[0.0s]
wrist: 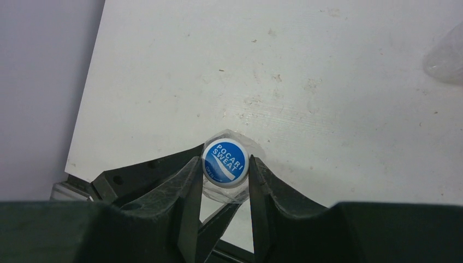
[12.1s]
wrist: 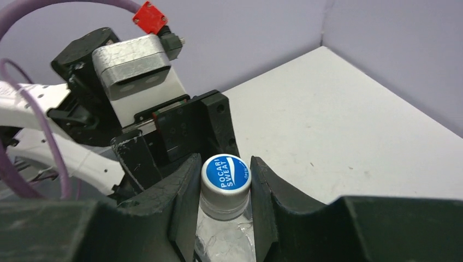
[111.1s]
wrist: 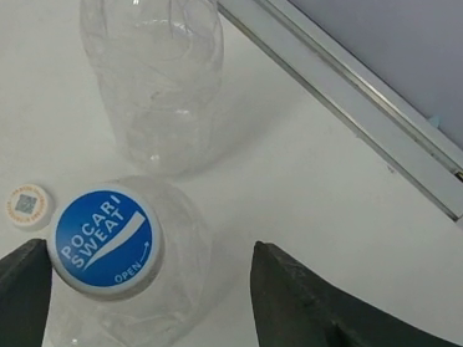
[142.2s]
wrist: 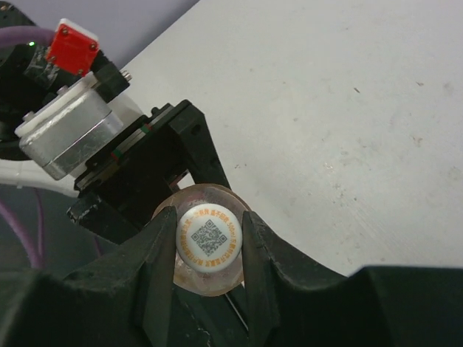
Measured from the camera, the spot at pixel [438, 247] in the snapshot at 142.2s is 455 mm away.
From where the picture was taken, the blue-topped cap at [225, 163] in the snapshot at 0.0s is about 138 mm away.
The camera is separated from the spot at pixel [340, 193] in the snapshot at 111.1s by 366 mm.
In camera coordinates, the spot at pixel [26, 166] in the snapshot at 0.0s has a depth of 579 mm.
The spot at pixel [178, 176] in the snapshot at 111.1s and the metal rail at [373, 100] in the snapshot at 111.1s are 160 mm apart.
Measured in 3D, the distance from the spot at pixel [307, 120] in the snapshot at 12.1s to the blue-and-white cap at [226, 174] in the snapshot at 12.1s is 622 mm.
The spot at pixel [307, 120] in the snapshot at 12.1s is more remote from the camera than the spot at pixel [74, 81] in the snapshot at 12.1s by 493 mm.
